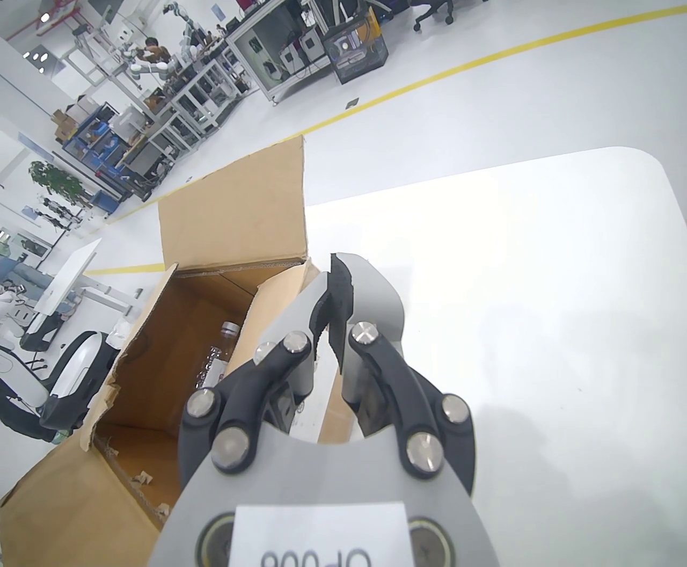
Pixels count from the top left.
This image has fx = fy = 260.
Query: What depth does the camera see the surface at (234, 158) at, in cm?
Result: 307.0 centimetres
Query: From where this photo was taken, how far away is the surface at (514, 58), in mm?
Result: 1430 millimetres
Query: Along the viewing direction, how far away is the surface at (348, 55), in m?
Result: 2.315 metres
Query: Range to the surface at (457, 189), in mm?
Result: 389 millimetres
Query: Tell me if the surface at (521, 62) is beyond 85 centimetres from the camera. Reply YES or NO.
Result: YES
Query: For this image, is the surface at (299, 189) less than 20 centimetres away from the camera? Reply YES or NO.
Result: NO
